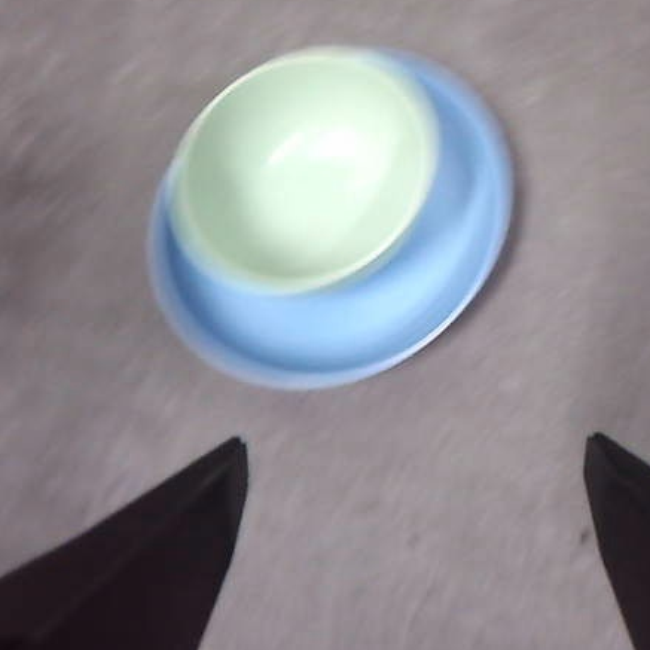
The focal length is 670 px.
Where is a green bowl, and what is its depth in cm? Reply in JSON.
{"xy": [305, 168], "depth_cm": 40.0}
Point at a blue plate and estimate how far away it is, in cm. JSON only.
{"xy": [338, 335], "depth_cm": 36.6}
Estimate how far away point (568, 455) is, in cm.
33.0
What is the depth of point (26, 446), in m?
0.375
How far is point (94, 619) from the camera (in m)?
0.075
